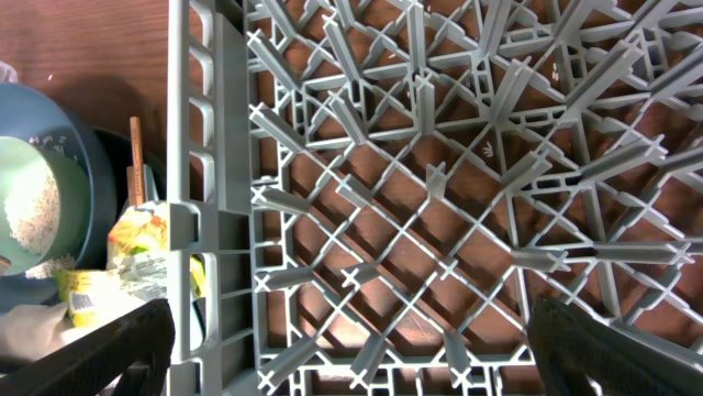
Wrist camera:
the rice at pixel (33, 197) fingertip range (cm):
36.6
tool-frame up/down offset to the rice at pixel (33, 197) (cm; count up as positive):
-6.3
